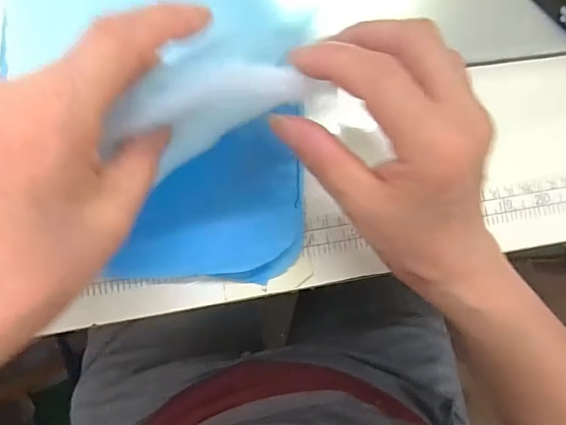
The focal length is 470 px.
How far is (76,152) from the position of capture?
5.88 inches

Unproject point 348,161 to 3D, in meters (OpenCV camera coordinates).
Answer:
(0.027, -0.021, 0.197)

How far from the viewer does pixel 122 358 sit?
0.41 meters

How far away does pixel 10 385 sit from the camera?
0.69 meters

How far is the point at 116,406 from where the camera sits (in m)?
0.40

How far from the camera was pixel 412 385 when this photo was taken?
41.9 centimetres

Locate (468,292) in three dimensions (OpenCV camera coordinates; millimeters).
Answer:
(88, 38, 218)

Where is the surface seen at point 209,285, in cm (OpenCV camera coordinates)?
(-4.2, 4.3, 27.1)

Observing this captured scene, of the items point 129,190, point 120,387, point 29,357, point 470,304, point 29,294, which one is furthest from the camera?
point 29,357

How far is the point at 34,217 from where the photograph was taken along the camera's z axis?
0.482ft

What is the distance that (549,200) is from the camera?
0.977 ft

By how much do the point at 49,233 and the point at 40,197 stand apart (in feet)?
0.04

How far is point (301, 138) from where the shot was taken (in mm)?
198

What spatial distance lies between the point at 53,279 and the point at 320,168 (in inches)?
4.29

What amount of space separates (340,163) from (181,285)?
4.96 inches

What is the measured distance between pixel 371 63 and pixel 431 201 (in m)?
0.06

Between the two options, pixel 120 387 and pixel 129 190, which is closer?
pixel 129 190

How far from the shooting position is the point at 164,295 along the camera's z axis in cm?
26.8

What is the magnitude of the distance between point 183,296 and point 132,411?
0.19 m

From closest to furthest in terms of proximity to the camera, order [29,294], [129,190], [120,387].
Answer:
[29,294] → [129,190] → [120,387]

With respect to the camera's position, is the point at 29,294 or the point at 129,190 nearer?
the point at 29,294

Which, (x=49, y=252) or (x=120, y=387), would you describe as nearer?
(x=49, y=252)

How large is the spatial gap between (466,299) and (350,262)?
75mm
